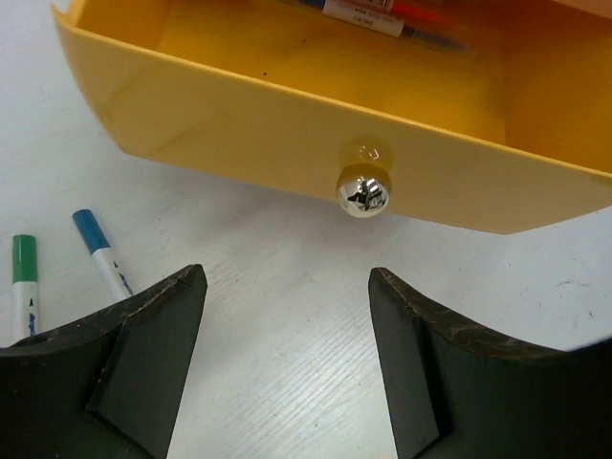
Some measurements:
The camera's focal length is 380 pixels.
Prompt: Euclidean distance, fingertips → the green marker? Reply in plain English.
Response: 0.192 m away.

Prompt: lateral delta fingertips to the brass knob
Reply in plain English.
Response: Around 0.031 m to the right.

Prompt: how far is the organiser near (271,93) off the gripper centerline, left or right? Reply in plain English.
Response: Estimate: 0.004 m to the left.

